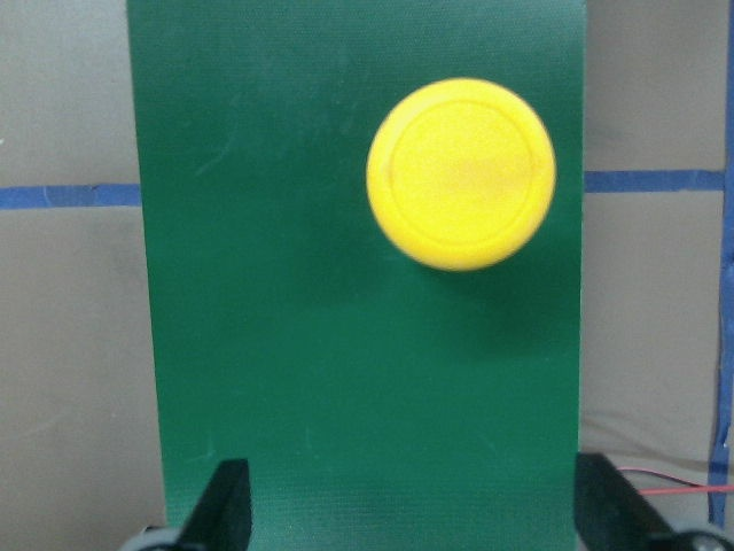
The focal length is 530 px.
* **the yellow cap seen at x=461, y=171 width:** 2.0 in.
* **the yellow cap seen at x=461, y=171 z distance from camera:** 5.5 in.
